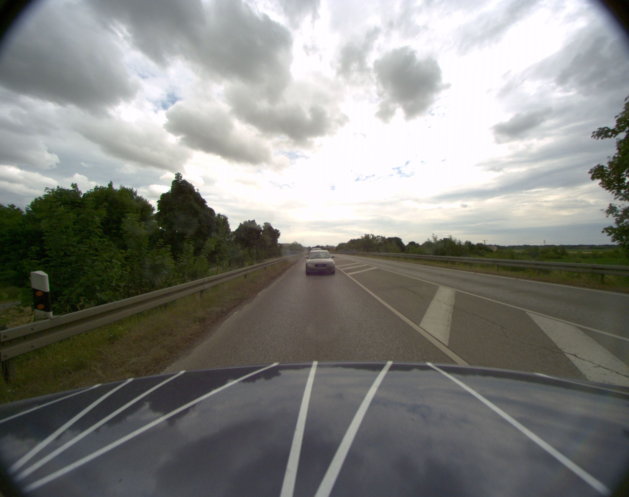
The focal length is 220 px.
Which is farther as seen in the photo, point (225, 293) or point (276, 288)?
point (276, 288)

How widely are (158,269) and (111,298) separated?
4.96ft

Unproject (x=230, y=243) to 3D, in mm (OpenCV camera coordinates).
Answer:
(-13414, -1114, 34725)

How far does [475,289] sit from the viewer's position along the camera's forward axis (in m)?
8.01

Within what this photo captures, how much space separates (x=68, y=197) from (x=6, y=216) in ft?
60.7

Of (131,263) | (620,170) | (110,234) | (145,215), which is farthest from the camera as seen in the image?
(145,215)

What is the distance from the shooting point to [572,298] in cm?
641

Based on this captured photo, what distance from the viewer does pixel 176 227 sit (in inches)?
615

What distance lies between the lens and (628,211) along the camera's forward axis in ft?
28.0

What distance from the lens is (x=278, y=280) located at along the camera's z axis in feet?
39.1

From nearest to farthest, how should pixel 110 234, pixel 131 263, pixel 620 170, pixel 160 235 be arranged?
pixel 131 263
pixel 620 170
pixel 160 235
pixel 110 234

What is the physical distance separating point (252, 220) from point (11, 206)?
29582 mm

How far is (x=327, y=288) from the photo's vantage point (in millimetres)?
9274

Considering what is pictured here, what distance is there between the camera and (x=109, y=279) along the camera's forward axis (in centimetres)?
502

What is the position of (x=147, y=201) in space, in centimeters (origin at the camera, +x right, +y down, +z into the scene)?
(-1708, -505, 2249)

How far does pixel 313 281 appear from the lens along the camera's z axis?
1109 cm

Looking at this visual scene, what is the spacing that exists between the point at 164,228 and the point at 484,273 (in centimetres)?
1971

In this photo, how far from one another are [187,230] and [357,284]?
13241mm

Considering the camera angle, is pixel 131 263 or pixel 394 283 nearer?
pixel 131 263

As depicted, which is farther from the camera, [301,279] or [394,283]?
[301,279]

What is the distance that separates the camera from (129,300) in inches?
267

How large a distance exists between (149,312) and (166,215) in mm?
14102

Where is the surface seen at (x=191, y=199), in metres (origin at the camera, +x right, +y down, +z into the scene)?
(-9.10, -3.78, 16.17)
